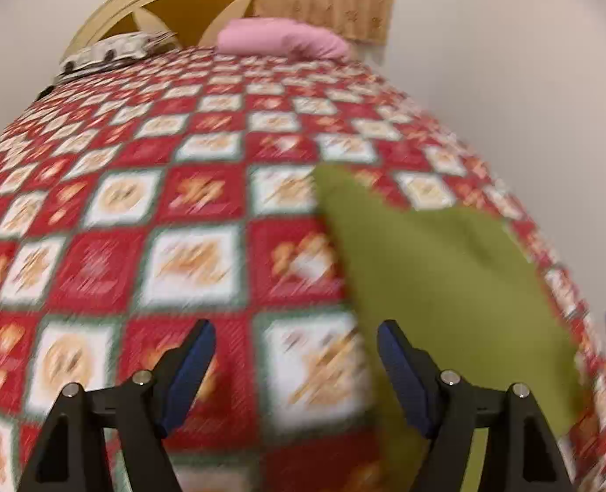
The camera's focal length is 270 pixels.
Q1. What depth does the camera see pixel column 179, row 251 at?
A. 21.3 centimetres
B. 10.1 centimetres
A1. A

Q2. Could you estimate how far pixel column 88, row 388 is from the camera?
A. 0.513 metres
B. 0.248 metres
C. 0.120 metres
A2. C

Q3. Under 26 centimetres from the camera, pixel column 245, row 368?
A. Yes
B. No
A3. A

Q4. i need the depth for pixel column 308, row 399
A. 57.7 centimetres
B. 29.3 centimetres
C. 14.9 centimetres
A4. C

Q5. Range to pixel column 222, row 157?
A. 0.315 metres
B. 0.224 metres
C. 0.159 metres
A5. A

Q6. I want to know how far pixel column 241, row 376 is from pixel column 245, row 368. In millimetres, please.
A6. 6 millimetres

